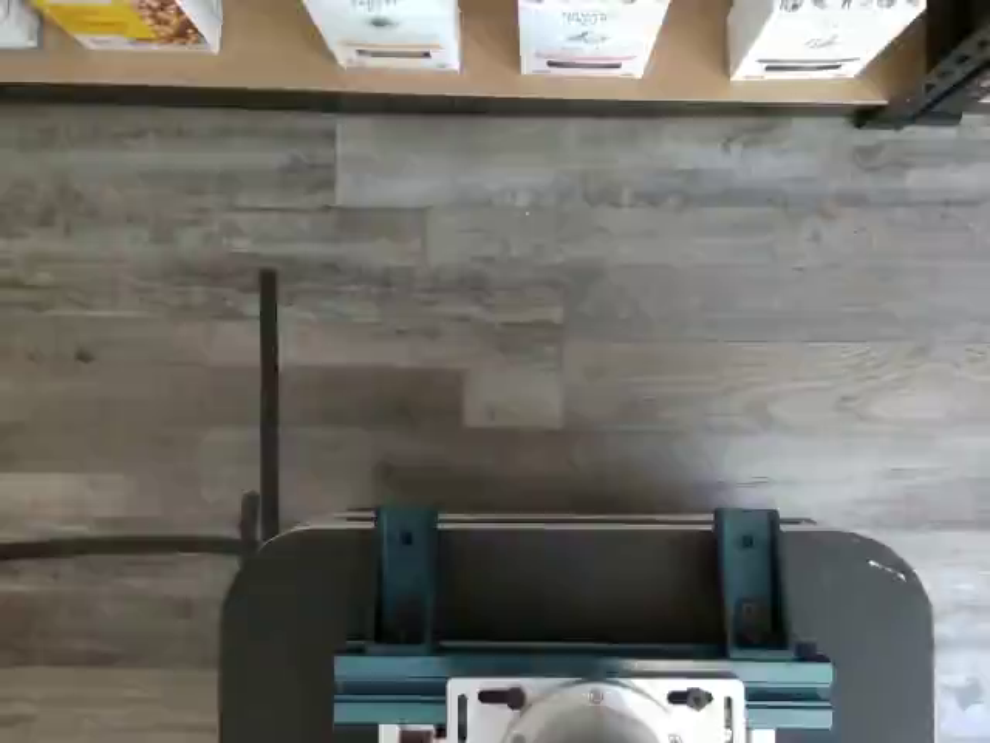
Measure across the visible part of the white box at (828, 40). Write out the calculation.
Physical size ≈ 14.4 cm
Opposite edges: (729, 40), (891, 40)
Apparent size = 891 − 729 = 162 px
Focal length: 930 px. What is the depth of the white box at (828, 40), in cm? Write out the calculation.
Depth = focal length × physical size ÷ apparent size = 930 × 14.4 ÷ 162 = 82.7 cm
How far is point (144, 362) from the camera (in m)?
1.000
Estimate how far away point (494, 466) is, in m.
0.986
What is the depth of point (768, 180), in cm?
98.7
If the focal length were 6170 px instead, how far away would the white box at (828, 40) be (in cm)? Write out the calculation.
Depth = focal length × physical size ÷ apparent size = 6170 × 14.4 ÷ 162 = 548.4 cm
